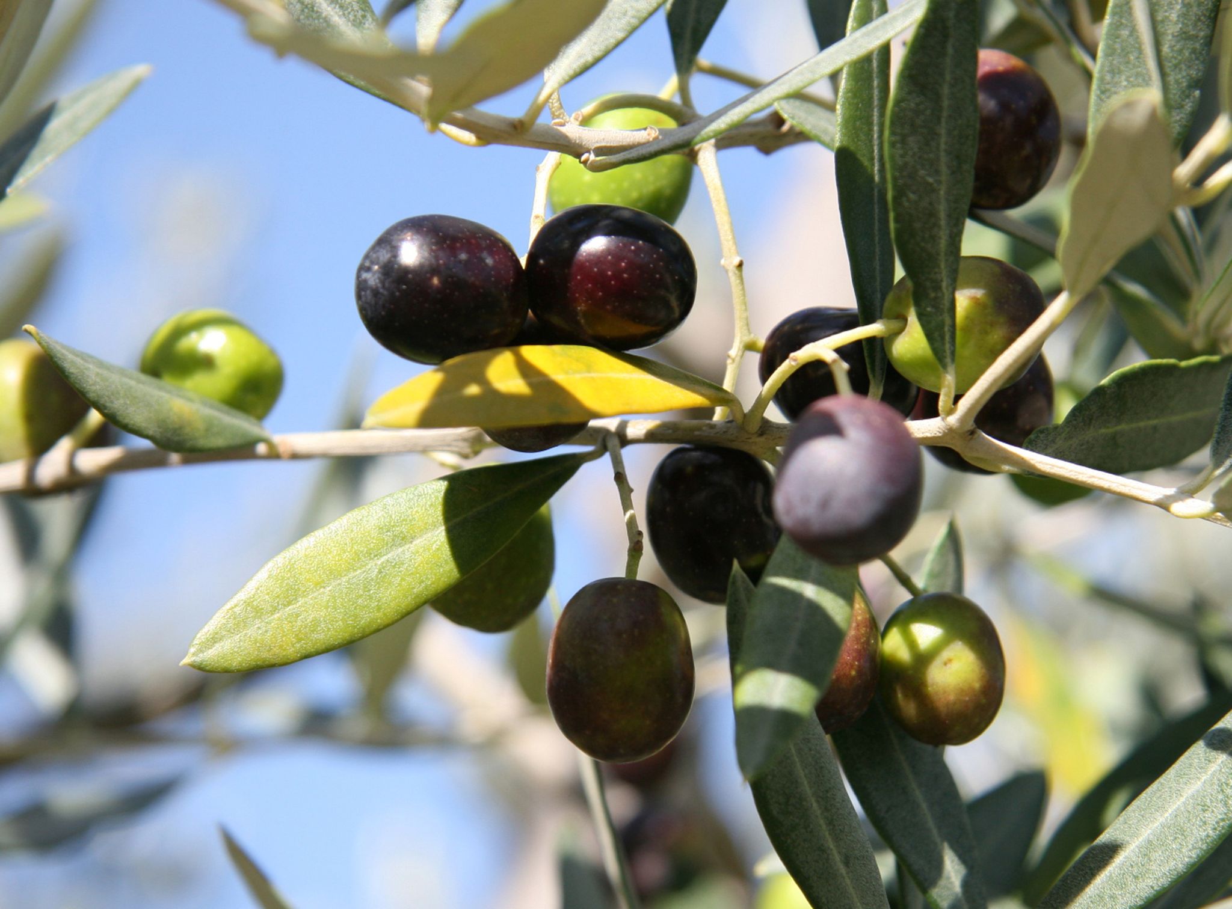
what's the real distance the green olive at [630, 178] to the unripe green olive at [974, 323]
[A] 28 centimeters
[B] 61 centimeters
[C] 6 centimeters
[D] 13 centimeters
[C]
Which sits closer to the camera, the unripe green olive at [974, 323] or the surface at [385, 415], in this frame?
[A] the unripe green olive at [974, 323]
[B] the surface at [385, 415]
[B]
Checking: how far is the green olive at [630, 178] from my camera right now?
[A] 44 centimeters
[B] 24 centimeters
[B]
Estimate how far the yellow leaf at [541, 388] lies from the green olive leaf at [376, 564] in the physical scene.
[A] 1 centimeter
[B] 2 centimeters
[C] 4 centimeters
[C]
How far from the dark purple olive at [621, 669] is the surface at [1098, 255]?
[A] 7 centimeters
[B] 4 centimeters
[A]
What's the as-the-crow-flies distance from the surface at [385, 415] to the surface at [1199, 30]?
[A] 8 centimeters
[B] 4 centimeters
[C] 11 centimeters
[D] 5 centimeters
[C]
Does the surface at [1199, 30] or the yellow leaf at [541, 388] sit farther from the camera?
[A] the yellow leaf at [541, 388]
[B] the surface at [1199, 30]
[B]
